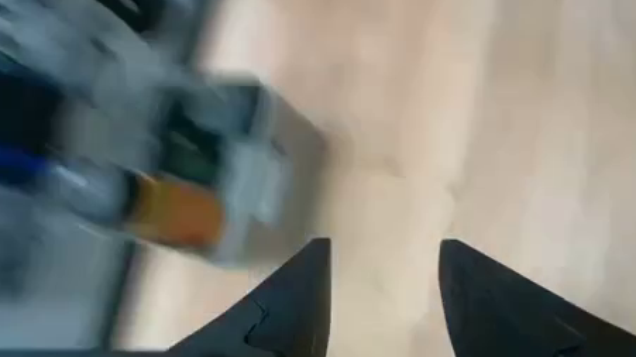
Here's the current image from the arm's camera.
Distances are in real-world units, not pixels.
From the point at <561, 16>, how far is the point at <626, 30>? 4.2cm
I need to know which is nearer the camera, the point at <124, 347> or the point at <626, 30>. the point at <626, 30>
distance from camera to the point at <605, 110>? 27.5cm
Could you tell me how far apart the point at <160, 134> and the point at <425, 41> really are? 22.2cm
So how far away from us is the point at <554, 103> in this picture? 29.2cm
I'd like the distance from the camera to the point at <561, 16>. 30.4cm
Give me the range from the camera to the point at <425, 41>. 35.7cm
